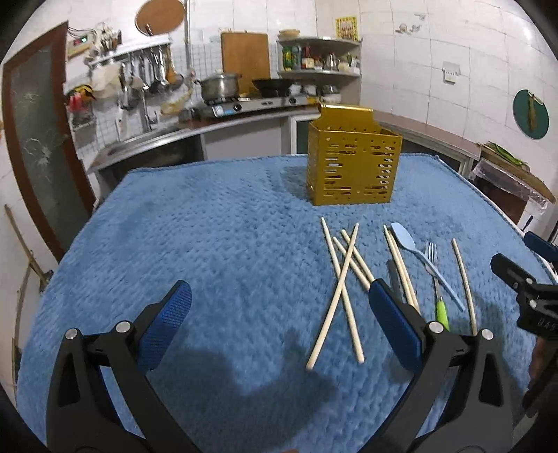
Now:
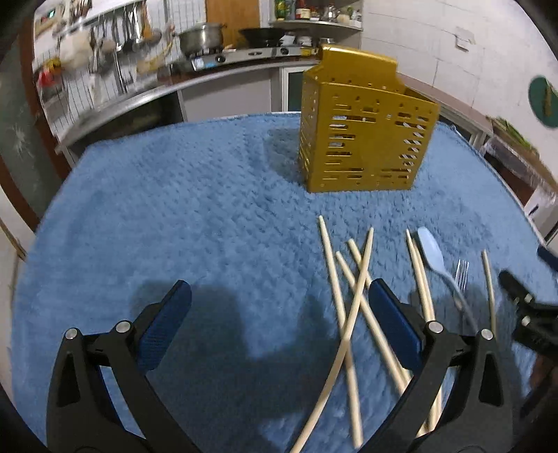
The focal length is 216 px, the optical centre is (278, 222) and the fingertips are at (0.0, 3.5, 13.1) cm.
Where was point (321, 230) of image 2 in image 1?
[322, 225]
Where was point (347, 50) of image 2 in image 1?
[338, 105]
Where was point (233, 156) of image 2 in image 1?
[259, 184]
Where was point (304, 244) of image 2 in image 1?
[312, 232]
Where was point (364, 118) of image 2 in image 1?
[348, 152]
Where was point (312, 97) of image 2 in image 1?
[314, 140]
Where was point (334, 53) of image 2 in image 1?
[329, 109]
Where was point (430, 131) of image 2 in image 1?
[397, 157]
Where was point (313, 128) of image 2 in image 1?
[315, 161]
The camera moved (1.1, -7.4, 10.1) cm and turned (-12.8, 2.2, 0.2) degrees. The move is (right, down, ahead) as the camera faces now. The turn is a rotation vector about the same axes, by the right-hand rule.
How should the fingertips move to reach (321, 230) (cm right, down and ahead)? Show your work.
Match in image 1: (322, 225)
Lens distortion: small
Without the rotation = (322, 225) rotated by (12.8, -2.2, -0.2) degrees = (314, 176)
Parallax in y = 176 - 230 = -54 px
Pixels from centre = 176 - 222 = -46 px
Depth = (focal length * move down - pixels from centre * move ahead) / parallax = (216 * (-7.4) - (-46) * 10.1) / (-54) = (-1598.4 - (-464.6)) / (-54) = -1133.8 / (-54) = 21.0 cm
Right of the camera = (x - centre x) * depth / focal length = (321 - 278) * 21.0 / 216 = 4.2 cm
Down from the camera = (y - centre y) * depth / focal length = (230 - 222) * 21.0 / 216 = 0.8 cm
Offset = (right, down, depth) - fingertips = (4.2, 0.8, 21.0) - (0.0, 3.5, 13.1) = (4.2, -2.7, 7.9) cm
Would closing now pinch that exact spot? no
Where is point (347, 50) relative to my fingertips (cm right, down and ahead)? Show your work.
Match in image 1: (338, 105)
Lens distortion: too large to triangulate
Depth ~ 18.4 cm
Right of the camera ~ 8.1 cm
Down from the camera ~ -20.3 cm
Offset = (right, down, depth) - fingertips = (8.1, -20.3, 18.4) - (0.0, 3.5, 13.1) = (8.1, -23.8, 5.3) cm
Would closing now pinch that exact spot? no
